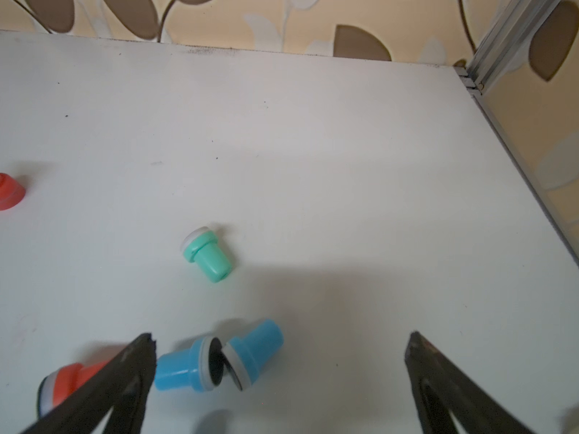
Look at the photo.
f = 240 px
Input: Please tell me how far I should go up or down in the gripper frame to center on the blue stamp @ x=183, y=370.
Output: 40 millimetres down
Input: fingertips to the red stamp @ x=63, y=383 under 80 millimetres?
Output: no
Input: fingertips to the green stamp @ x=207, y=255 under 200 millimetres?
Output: yes
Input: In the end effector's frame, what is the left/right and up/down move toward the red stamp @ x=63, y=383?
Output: 110 millimetres left; 39 millimetres down
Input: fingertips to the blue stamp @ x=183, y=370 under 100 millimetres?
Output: yes
